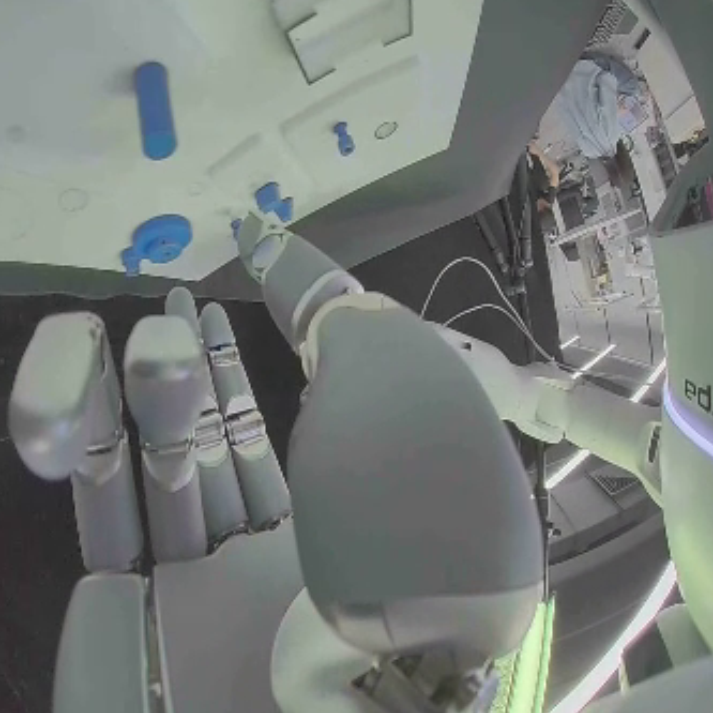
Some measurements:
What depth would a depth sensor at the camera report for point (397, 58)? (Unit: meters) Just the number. 0.16
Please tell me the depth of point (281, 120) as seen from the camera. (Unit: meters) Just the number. 0.18
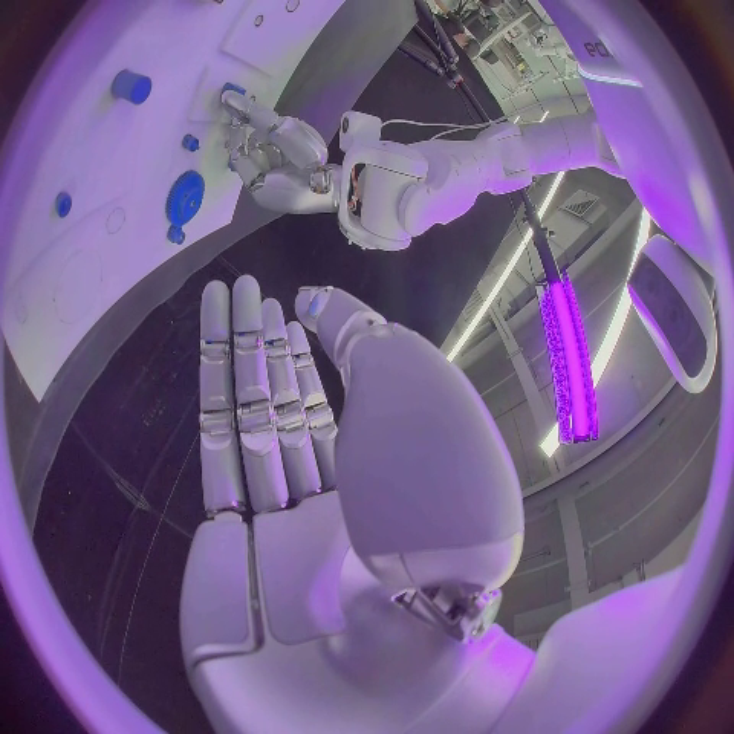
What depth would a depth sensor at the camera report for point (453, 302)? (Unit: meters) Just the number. 1.13
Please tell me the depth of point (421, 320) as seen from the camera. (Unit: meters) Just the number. 1.15
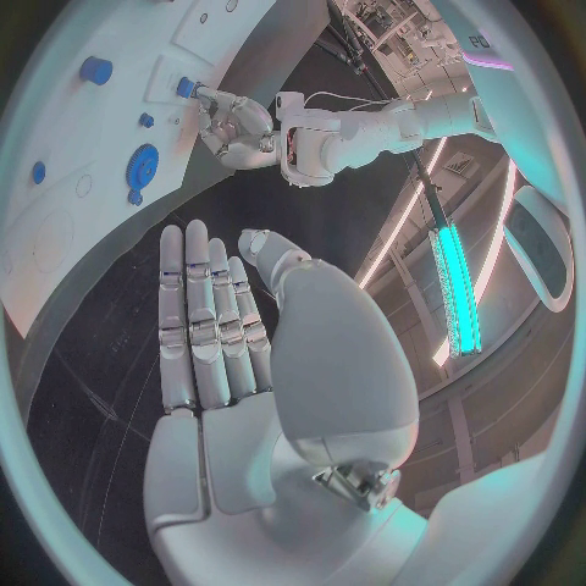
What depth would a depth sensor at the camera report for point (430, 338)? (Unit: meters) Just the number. 1.33
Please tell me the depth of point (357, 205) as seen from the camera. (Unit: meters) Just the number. 1.00
